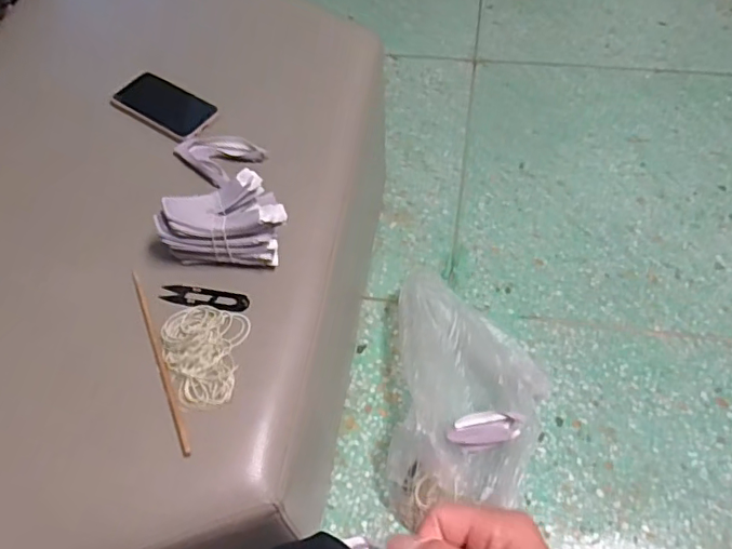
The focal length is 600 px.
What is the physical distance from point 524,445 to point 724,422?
0.358 metres

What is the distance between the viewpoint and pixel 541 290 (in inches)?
43.42

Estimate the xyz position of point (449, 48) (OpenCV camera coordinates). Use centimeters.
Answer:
(21.0, -57.2, 151.9)

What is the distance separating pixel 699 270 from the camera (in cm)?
111.8

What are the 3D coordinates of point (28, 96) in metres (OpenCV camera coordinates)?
(-0.515, -0.271, 0.917)

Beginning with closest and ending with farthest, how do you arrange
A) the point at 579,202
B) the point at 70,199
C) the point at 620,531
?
the point at 620,531
the point at 70,199
the point at 579,202

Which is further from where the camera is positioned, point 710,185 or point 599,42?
point 599,42

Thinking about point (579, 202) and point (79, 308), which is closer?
point (79, 308)

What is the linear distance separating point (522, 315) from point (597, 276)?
0.548 feet

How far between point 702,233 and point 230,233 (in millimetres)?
944

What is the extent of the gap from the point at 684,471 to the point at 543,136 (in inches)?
28.77

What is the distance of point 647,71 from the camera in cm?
143.5

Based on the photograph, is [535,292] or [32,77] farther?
[535,292]

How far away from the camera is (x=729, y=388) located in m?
0.991

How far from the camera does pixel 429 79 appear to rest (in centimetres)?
145.3

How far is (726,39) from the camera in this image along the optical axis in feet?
4.931

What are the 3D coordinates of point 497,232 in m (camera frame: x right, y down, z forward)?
(0.259, -0.082, 1.178)

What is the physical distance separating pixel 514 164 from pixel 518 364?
49.8 cm

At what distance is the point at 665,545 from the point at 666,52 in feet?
3.800

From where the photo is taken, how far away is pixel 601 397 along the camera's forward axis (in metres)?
0.984

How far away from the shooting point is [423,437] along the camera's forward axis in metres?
0.851

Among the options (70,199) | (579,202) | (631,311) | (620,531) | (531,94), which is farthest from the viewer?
(531,94)

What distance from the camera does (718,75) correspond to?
1.428 m
